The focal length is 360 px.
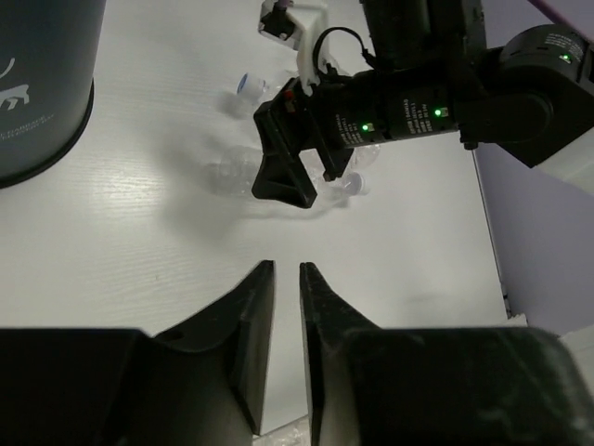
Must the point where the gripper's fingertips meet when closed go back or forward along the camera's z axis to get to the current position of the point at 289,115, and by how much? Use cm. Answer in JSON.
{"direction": "forward", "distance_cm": 14.6}

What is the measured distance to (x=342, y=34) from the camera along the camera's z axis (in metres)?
0.60

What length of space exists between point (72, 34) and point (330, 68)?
19.4 cm

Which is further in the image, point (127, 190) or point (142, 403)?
point (127, 190)

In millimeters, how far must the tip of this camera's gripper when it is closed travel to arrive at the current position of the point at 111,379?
115

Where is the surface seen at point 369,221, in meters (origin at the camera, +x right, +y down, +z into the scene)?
(0.108, -0.010, 0.558)

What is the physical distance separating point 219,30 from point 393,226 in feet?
1.24

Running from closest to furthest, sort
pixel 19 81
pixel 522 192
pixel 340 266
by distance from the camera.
pixel 19 81
pixel 340 266
pixel 522 192

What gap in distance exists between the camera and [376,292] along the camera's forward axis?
0.54 m

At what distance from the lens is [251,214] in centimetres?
44.2

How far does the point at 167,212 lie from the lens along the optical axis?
384mm

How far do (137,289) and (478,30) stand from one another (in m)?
0.36

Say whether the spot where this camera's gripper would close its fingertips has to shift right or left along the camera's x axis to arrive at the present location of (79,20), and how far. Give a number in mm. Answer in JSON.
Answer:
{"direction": "left", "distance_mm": 113}

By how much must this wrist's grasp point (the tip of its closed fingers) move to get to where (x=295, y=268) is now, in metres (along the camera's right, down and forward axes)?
(0.001, 0.035, 0.315)

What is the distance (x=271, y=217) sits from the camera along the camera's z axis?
458 millimetres

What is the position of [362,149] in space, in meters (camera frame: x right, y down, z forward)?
(0.097, -0.122, 0.560)

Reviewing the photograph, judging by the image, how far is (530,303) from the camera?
2.478 ft

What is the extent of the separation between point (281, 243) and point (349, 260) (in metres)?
0.12

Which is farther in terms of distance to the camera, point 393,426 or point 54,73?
point 54,73

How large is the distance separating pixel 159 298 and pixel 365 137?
0.25m

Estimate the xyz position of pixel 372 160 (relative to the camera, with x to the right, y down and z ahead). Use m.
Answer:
(0.117, -0.109, 0.583)

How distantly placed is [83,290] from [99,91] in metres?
0.20

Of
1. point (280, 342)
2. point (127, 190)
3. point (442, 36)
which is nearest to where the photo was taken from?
point (442, 36)

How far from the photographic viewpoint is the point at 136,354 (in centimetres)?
3.9

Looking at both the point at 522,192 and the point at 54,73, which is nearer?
the point at 54,73

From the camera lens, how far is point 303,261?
474 mm

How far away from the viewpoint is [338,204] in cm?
52.6
